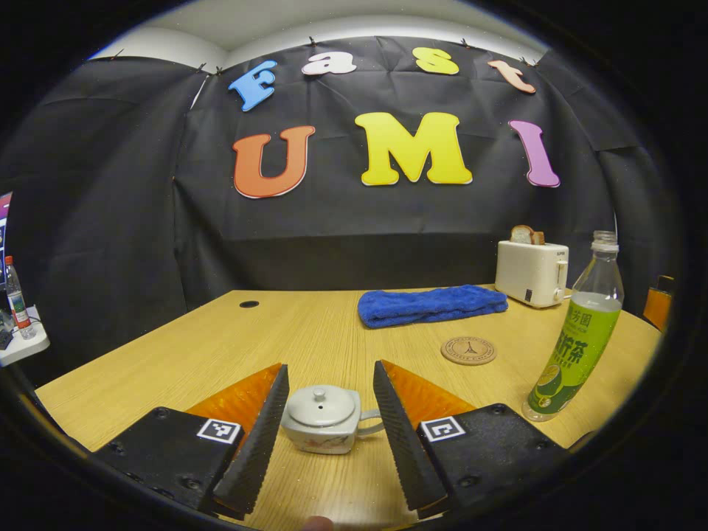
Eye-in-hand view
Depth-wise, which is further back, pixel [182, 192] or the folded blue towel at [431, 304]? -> Pixel [182, 192]
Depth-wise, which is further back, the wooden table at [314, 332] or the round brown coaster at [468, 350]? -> The wooden table
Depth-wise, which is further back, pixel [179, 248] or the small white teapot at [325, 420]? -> Pixel [179, 248]
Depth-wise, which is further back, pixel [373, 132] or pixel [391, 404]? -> Pixel [373, 132]
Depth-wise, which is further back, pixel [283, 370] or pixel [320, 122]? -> Pixel [320, 122]
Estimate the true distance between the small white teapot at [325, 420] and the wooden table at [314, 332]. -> Around 28.8 cm
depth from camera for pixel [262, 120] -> Around 64.3 cm
